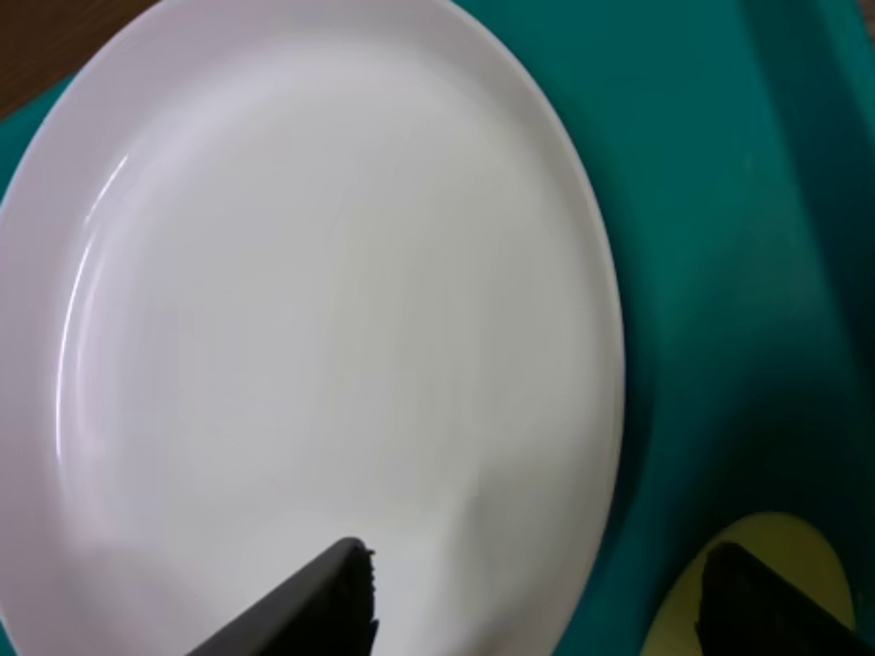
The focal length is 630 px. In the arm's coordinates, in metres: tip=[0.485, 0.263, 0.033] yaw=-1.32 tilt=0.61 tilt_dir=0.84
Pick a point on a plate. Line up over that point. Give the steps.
Plate: pixel (296, 339)
Going straight down, the gripper lands at: (579, 542)
Gap right in the image ≈ -0.074 m
Gap up in the image ≈ 0.040 m
Image right, in the arm's axes = (cos(yaw), sin(yaw)) = (cos(-1.32), sin(-1.32)) = (0.248, -0.969)
Image up, in the arm's axes = (-sin(yaw), cos(yaw)) = (0.969, 0.248)
Move = gap right * image right + gap up * image up = -0.074 * (0.248, -0.969) + 0.040 * (0.969, 0.248) = (0.020, 0.082) m
New position = tip + move = (0.485, 0.263) + (0.020, 0.082) = (0.505, 0.345) m
Distance to move = sqrt(0.020^2 + 0.082^2) = 0.084 m
Lined up before moving (within 0.02 m)? 0.084 >= 0.02, so no
